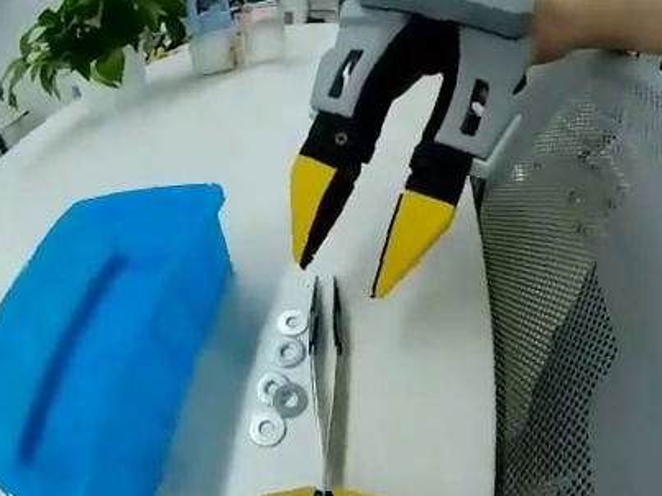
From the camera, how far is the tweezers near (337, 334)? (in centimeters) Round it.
Approx. 16 centimeters

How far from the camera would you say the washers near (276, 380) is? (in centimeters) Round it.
Approx. 14 centimeters

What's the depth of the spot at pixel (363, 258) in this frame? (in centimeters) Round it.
Approx. 20 centimeters

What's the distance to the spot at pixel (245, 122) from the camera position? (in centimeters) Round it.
Approx. 37 centimeters

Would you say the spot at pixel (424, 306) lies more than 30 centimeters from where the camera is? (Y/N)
N

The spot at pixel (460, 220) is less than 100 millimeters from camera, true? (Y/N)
N

